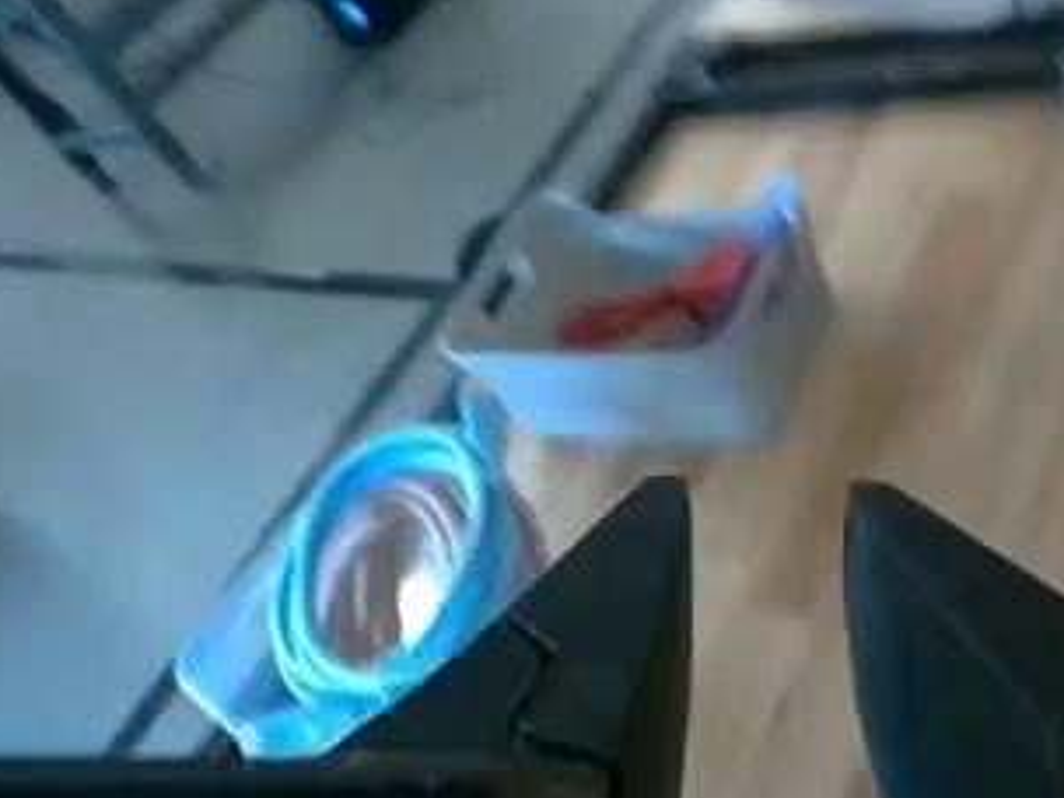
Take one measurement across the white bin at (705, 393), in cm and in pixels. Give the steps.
Actual size ≈ 22.4 cm
Opposite edges: (448, 332), (832, 308)
Apparent size = √((832 - 448)² + (332 - 308)²) = 385 px
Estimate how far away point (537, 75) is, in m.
3.176
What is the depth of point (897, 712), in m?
0.083
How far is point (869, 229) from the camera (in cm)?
69.0
